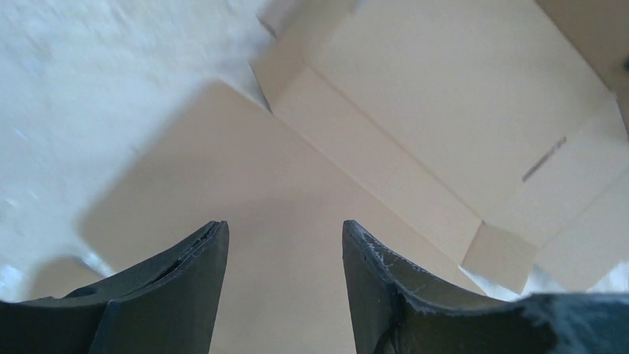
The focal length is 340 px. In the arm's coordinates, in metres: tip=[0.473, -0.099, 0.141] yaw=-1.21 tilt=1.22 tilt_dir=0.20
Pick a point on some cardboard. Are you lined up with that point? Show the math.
Cardboard: at (230, 168)
Spot straight below the gripper: (225, 257)
Offset right in the image ≈ -0.002 m
Offset up in the image ≈ 0.072 m
Image right, in the arm's axes = (cos(yaw), sin(yaw)) = (cos(-1.21), sin(-1.21)) = (0.353, -0.936)
Image up, in the arm's axes = (-sin(yaw), cos(yaw)) = (0.936, 0.353)
Move = offset right · image right + offset up · image up = -0.002 · (0.353, -0.936) + 0.072 · (0.936, 0.353) = (0.067, 0.027) m
Target = tip + move = (0.473, -0.099) + (0.067, 0.027) = (0.540, -0.072) m
Length of the move = √(0.067² + 0.027²) = 0.072 m
Lined up (within 0.02 m)? 0.072 ≥ 0.02, so no
